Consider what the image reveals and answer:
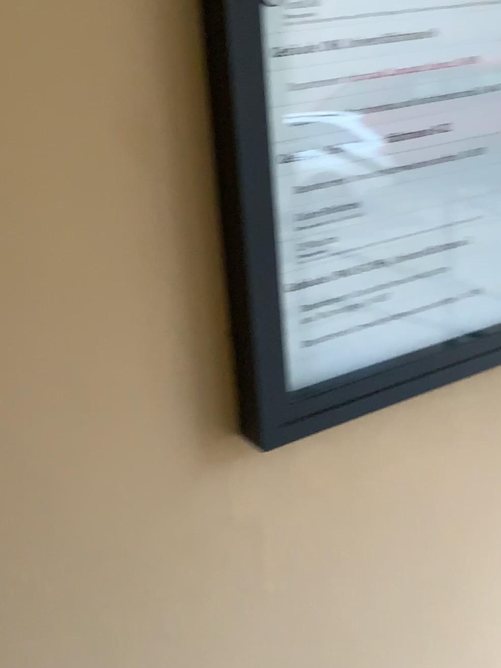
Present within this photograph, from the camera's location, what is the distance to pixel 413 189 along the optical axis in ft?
3.67

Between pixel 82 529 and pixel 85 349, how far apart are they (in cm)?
23

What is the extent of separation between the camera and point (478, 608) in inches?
60.0

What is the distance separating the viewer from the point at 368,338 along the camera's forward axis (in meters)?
1.15

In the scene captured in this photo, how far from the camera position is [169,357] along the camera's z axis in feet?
3.34

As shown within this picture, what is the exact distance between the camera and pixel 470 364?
1233mm

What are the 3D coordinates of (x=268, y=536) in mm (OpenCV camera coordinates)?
(25, 287, 1188)

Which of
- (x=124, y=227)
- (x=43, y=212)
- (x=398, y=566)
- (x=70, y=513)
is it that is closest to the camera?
(x=43, y=212)

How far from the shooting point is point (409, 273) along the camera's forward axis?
3.76ft

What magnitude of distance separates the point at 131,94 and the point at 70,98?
7 centimetres

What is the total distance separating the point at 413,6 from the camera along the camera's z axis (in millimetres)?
1025

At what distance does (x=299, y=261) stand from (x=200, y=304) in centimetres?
14

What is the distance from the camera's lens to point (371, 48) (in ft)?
3.39

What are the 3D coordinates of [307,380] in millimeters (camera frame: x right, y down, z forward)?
(76, 62, 1114)

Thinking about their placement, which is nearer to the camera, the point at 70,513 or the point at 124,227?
the point at 124,227

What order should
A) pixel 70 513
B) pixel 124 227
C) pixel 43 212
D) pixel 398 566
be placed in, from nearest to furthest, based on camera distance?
pixel 43 212
pixel 124 227
pixel 70 513
pixel 398 566

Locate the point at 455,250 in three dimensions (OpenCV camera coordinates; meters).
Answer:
(0.29, -0.12, 1.18)

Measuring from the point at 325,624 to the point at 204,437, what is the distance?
435 millimetres

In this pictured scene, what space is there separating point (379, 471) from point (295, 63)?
2.08 ft

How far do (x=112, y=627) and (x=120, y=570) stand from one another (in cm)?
8

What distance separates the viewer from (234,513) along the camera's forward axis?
114 centimetres

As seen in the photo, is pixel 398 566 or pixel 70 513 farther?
pixel 398 566
